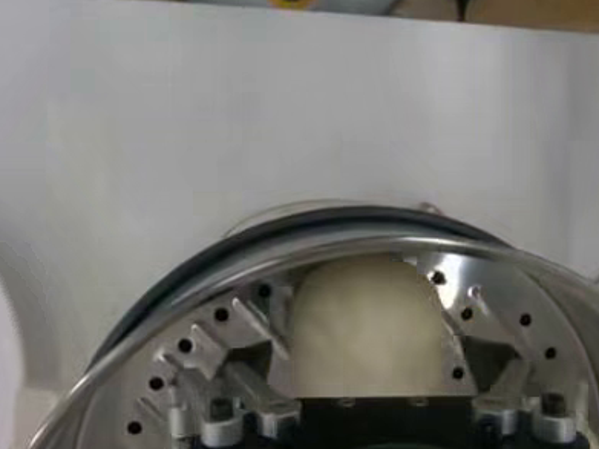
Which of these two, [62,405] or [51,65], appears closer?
[62,405]

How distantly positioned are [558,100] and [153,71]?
0.311 meters

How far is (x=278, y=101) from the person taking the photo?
0.376 metres

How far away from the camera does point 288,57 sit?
373 mm

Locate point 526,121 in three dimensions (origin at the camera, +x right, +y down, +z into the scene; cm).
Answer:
(18.2, -8.2, 39.0)

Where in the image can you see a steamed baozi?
[366,327]

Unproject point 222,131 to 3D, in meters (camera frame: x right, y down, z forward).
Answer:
(-0.055, -0.068, 0.376)

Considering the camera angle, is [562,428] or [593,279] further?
[593,279]

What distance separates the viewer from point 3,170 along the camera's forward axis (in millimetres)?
369

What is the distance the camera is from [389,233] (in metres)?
0.197

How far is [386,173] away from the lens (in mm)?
387

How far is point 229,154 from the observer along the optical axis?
1.240 ft

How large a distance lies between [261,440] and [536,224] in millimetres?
333

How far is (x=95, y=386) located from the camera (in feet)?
0.556

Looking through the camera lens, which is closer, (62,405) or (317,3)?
(62,405)

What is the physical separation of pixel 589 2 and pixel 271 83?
1.049 m

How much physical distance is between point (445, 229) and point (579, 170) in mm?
243

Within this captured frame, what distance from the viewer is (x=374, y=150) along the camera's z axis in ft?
1.262
